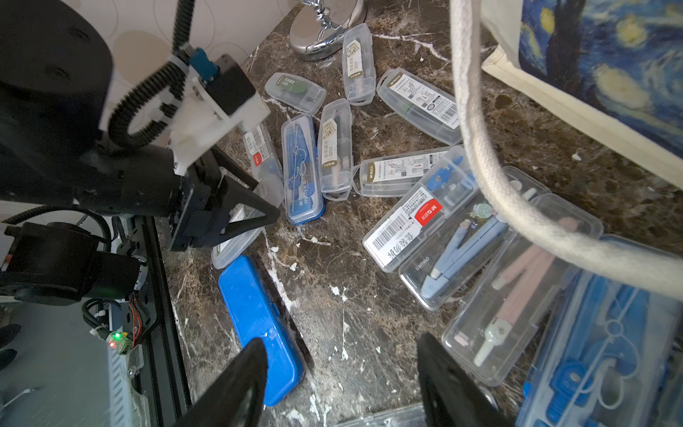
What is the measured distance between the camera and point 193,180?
7.50 inches

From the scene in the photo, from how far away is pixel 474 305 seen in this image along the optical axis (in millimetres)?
189

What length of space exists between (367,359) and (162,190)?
22.4 centimetres

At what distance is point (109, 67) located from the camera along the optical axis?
126 mm

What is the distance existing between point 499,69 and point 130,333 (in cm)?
57.9

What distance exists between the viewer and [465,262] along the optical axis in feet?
0.671

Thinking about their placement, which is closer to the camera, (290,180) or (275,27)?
(290,180)

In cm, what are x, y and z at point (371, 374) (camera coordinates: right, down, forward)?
(2.9, 13.8, 21.7)

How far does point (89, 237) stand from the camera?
0.326 m

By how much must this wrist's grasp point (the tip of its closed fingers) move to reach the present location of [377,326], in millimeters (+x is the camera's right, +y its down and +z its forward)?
(35, 52, 133)

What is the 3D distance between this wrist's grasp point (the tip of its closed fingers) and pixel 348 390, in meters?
0.162

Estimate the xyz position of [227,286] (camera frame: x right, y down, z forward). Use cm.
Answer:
(-14.1, 8.6, 29.7)

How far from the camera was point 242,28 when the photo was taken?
528mm

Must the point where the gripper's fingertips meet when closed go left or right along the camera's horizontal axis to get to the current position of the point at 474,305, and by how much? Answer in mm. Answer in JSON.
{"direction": "right", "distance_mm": 106}

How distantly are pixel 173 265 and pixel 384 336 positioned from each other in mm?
347

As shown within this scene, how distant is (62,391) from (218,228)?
451 mm

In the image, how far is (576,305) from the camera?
167 mm

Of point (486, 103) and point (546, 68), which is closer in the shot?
point (546, 68)

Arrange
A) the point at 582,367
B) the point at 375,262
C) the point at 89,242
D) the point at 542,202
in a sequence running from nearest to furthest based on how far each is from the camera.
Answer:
the point at 582,367 → the point at 542,202 → the point at 375,262 → the point at 89,242

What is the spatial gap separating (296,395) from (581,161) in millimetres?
331

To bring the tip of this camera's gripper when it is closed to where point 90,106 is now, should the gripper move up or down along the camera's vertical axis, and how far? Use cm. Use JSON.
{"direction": "up", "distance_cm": 10.2}

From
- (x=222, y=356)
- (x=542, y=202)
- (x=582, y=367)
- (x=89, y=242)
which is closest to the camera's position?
(x=582, y=367)

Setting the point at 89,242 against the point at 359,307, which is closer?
the point at 359,307

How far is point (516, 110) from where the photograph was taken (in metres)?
0.245

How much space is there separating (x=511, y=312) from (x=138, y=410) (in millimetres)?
444

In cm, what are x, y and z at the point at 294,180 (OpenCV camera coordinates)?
(-6.0, -3.8, 31.5)

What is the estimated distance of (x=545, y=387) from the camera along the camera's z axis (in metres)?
0.161
